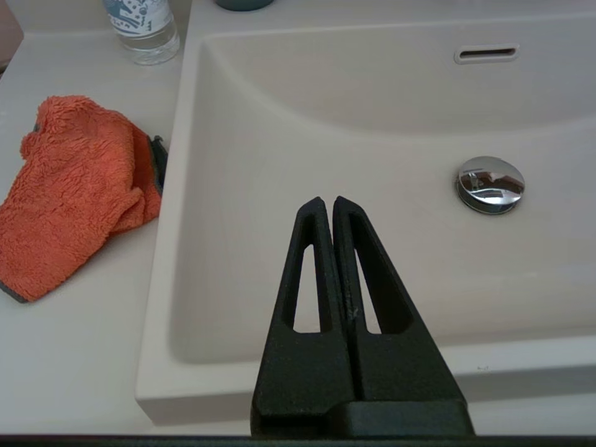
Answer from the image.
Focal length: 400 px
Q1. How far apart are the basin at x=331, y=123 and the chrome drain plug at x=490, y=184 in real space, point to point, in millimetres?
A1. 183 mm

Q2. I want the one farther from the camera, the chrome drain plug at x=490, y=184 or the orange-red towel at x=69, y=192.
A2. The chrome drain plug

Q3. Which lies at a shorter distance from the camera: pixel x=43, y=278 or the basin at x=331, y=123?
A3. Pixel x=43, y=278

Q4. So how far away from us is pixel x=470, y=225 in this picture, in millimetres?
A4. 400 mm

